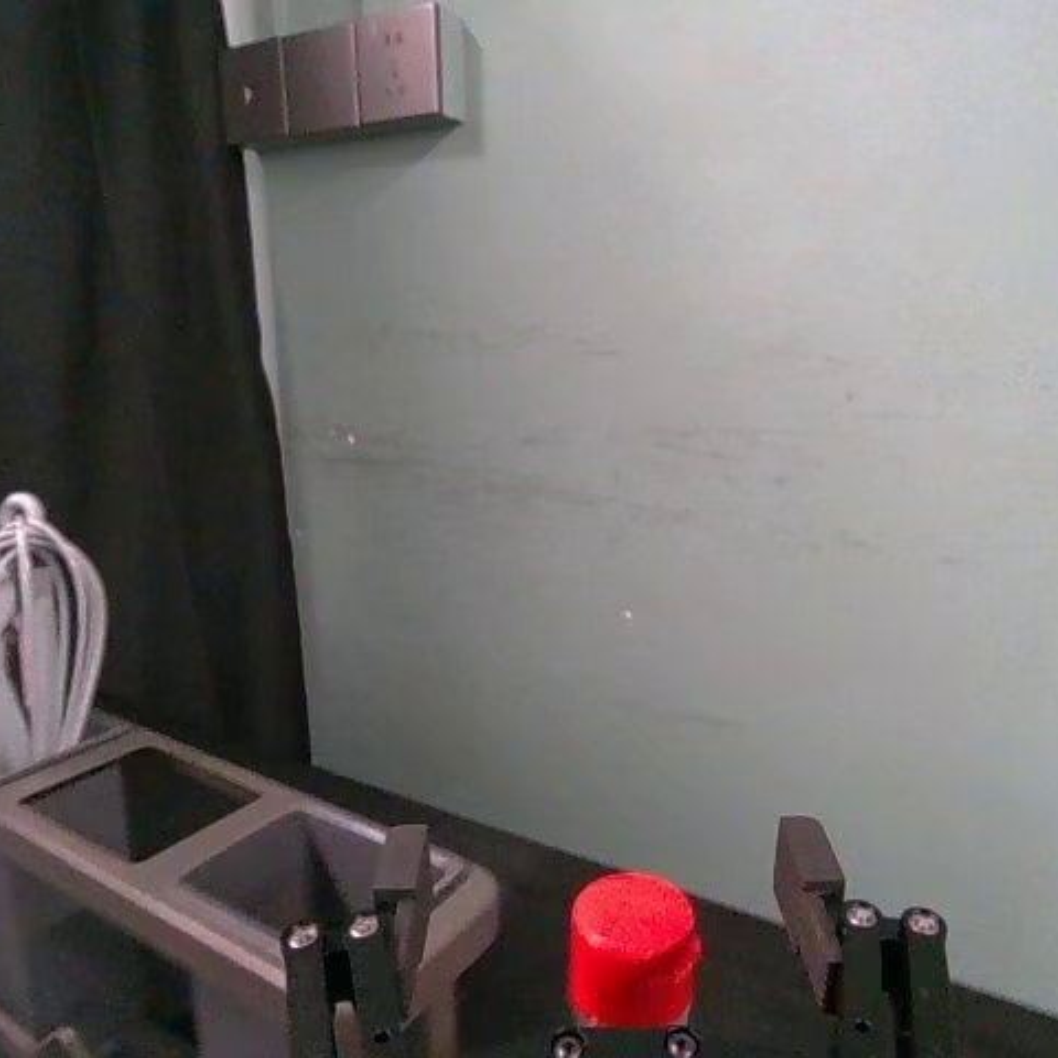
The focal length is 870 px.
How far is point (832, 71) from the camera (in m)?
0.62
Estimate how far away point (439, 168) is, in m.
0.79
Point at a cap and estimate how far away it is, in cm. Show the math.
Location: (633, 948)
Edge pixels: (569, 951), (699, 951)
Size in pixels = 699 - 569 = 130 px
True size ≈ 3.1 cm
Distance from the camera = focal length × true size / size in pixels = 870 × 3.1 / 130 = 20.7 cm
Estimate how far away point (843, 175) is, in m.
0.63
